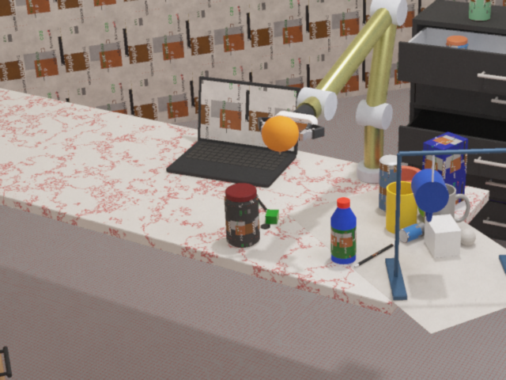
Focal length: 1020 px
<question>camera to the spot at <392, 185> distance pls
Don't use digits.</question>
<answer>two hundred forty-one centimetres</answer>
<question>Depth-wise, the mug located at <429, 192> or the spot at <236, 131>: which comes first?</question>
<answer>the mug located at <429, 192></answer>
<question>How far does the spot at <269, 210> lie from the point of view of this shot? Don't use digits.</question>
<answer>two hundred forty-nine centimetres</answer>
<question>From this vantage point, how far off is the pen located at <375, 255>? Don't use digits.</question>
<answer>two hundred thirty-one centimetres</answer>
